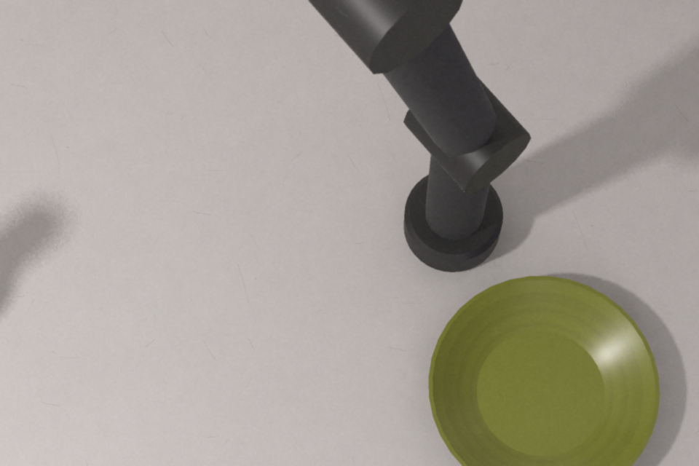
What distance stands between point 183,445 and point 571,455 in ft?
0.921

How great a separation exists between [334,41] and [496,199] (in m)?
0.193

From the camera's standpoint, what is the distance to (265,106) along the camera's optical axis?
120.5 centimetres

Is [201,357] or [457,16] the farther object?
[457,16]

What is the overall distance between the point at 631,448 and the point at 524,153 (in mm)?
244

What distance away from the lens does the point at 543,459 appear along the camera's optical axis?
3.639 feet

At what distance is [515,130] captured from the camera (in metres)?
0.961

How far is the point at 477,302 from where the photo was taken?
1128mm

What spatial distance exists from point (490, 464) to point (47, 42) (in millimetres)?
481

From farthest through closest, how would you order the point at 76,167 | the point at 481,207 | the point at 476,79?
the point at 76,167 → the point at 481,207 → the point at 476,79

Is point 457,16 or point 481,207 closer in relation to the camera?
point 481,207

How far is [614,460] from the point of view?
109.4cm

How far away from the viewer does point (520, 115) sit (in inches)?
47.23

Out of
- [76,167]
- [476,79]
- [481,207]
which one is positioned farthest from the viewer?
[76,167]

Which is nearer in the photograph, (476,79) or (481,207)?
(476,79)

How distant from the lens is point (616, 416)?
1.115 meters

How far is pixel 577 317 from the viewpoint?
3.725ft

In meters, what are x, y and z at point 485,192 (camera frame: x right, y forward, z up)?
(0.093, 1.058, 0.028)

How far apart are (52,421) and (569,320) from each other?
0.387m

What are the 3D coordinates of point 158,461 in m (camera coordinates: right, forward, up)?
(-0.138, 1.117, -0.165)

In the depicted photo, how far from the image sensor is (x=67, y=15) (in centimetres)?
123.2

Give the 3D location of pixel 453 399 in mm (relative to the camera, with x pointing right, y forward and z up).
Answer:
(75, 1115, -120)

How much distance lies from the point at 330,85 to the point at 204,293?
0.636 ft
